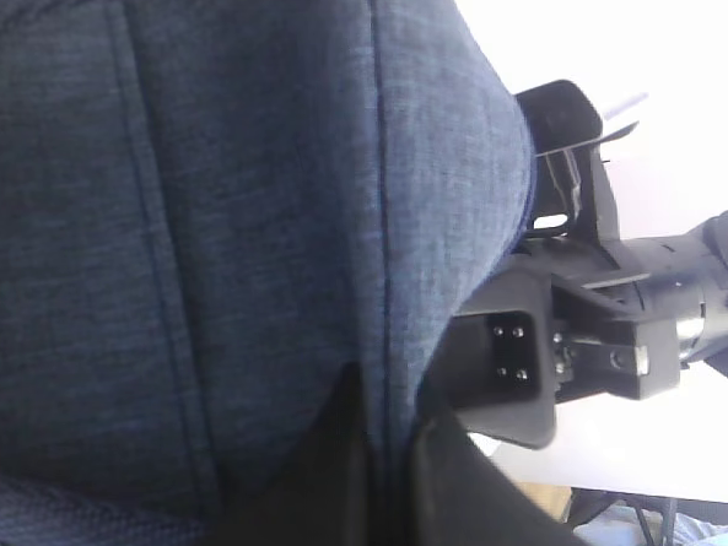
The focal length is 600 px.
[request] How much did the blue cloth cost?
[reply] Can't tell from the photo.
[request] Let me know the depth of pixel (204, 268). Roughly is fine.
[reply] approx. 12 centimetres
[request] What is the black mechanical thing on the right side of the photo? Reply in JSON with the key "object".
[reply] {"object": "robot arm"}
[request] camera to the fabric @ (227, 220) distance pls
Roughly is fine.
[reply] approx. 12 centimetres
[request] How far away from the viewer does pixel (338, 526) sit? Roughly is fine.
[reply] approx. 7 centimetres
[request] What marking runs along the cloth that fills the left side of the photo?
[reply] Lines of stitched seams run along the cloth.
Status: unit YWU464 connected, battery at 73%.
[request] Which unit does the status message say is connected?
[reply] The connected unit is YWU464.
